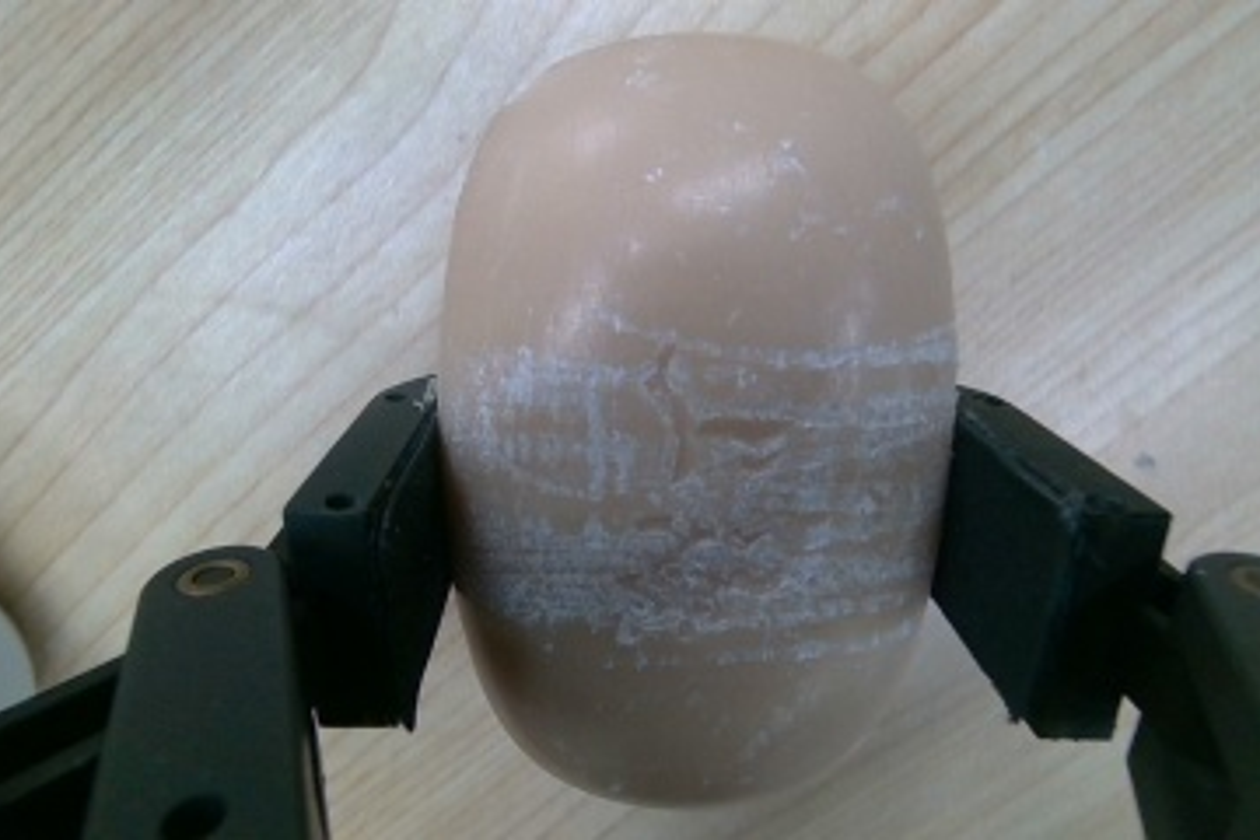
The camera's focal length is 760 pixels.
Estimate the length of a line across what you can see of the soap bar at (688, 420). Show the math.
Physical size: about 4.9 cm
Edge pixels: (442, 420), (950, 420)
Size in the image = 950 - 442 = 508 px
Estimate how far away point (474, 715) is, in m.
0.133
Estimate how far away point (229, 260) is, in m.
0.115
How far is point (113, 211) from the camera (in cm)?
11.3
